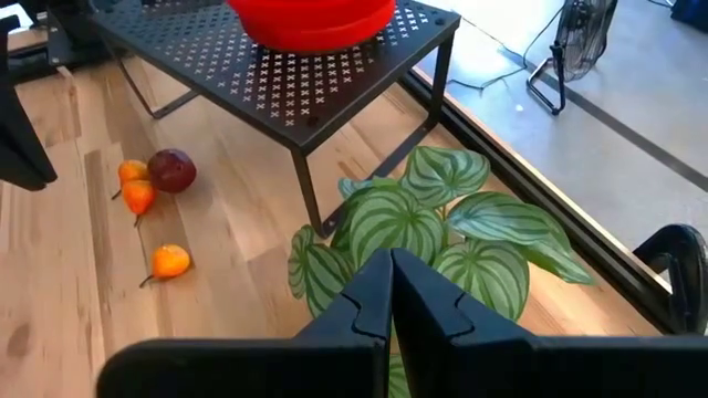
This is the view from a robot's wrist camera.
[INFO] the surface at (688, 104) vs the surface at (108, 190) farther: The surface at (688, 104).
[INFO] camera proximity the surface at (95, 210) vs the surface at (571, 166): The surface at (95, 210).
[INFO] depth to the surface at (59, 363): 11.6 inches.
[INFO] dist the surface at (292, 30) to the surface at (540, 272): 11.6 inches.
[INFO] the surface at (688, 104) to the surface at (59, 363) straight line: 92.3 inches.
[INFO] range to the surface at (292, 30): 10.6 inches.
